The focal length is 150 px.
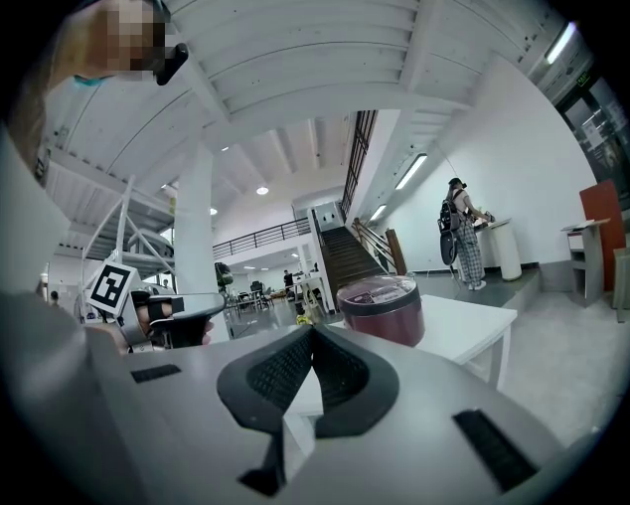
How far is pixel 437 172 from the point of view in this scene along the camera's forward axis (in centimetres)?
229.2

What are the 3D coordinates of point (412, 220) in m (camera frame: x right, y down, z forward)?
(2.728, -0.899, 3.693)

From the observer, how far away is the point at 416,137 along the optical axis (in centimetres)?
195.0

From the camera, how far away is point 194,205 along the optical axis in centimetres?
104.7

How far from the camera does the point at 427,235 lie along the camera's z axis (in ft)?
10.554

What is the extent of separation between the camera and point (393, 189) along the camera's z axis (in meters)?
3.816

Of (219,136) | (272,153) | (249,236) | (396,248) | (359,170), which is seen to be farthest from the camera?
(249,236)

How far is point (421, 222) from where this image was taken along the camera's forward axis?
10.915 feet

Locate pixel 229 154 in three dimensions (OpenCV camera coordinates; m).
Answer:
(-3.434, -3.901, 4.869)

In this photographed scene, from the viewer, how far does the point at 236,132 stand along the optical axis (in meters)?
1.213

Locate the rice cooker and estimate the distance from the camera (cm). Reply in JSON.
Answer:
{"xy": [383, 309], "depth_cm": 34.4}

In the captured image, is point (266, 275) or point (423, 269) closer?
point (423, 269)

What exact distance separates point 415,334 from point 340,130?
23.689ft

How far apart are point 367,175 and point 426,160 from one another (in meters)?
1.378

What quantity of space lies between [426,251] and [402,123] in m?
3.138

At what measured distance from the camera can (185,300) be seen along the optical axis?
15.8cm

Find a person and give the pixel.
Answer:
(463, 242)

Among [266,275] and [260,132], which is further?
[266,275]

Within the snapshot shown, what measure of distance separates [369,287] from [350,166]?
182.19 inches
